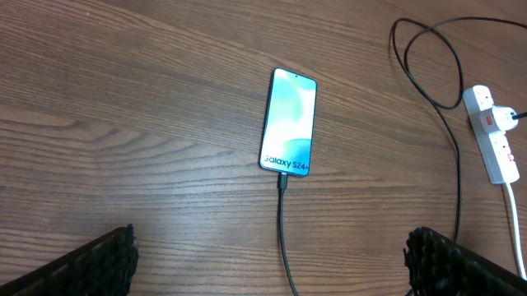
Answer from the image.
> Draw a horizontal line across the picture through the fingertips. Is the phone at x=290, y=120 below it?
no
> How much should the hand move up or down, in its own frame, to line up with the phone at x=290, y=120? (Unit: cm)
6.4 down
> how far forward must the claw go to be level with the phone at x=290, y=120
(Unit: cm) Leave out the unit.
29.9
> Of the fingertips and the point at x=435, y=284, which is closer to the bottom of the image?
the point at x=435, y=284
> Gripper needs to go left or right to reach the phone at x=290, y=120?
right
